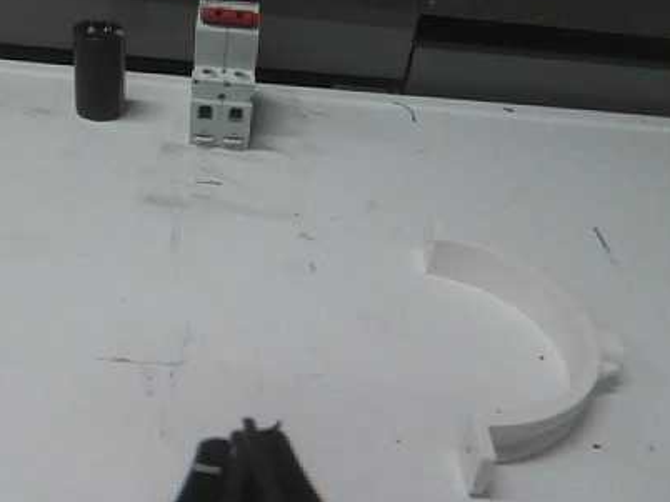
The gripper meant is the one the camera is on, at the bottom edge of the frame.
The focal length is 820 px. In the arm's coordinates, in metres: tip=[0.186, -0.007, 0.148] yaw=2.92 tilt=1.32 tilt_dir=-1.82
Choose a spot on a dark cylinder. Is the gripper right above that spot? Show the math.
Dark cylinder: pixel (97, 39)
Going straight down, the gripper lands: below the image
Offset right in the image: about -0.076 m
Offset up in the image: about 0.381 m
Image right, in the arm's axes = (cos(yaw), sin(yaw)) = (cos(2.92), sin(2.92)) = (-0.976, 0.220)
Image up, in the arm's axes = (-sin(yaw), cos(yaw)) = (-0.220, -0.976)
Move = offset right * image right + offset up * image up = -0.076 * (-0.976, 0.220) + 0.381 * (-0.220, -0.976) = (-0.010, -0.389) m
Target = tip + move = (0.186, -0.007) + (-0.010, -0.389) = (0.176, -0.396) m
Length of the move = sqrt((-0.010)^2 + (-0.389)^2) = 0.389 m
Lined up (within 0.02 m)? 0.389 >= 0.02, so no
